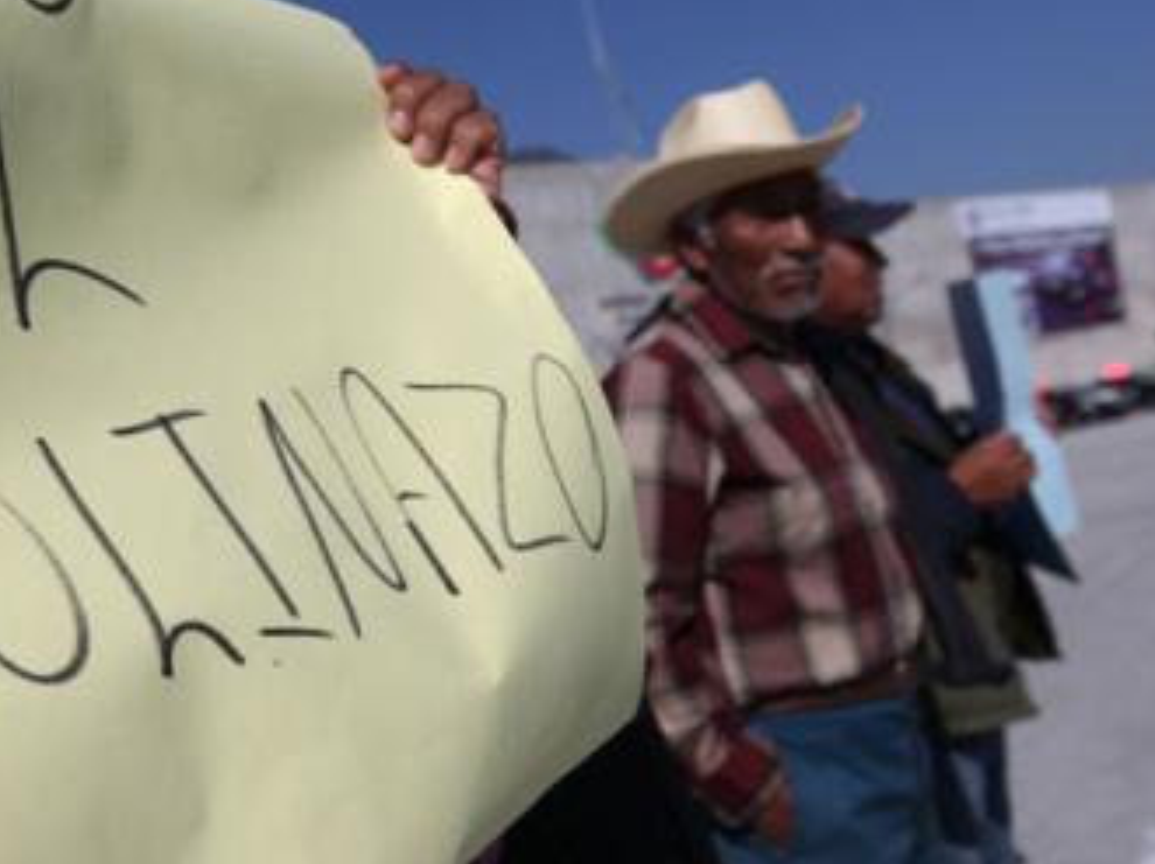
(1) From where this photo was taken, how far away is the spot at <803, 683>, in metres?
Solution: 2.18 metres or so.
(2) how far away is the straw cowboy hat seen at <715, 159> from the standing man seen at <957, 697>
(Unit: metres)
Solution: Best guess: 0.83 metres.
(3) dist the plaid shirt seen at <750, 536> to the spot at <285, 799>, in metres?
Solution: Roughly 1.34 metres.
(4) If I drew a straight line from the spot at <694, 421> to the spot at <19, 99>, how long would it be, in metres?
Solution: Approximately 1.33 metres.
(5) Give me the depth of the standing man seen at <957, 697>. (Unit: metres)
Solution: It's roughly 2.61 metres from the lens.
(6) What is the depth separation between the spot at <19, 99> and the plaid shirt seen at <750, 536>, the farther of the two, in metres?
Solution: 1.21 metres more distance.
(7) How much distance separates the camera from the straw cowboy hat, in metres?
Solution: Looks like 2.46 metres.
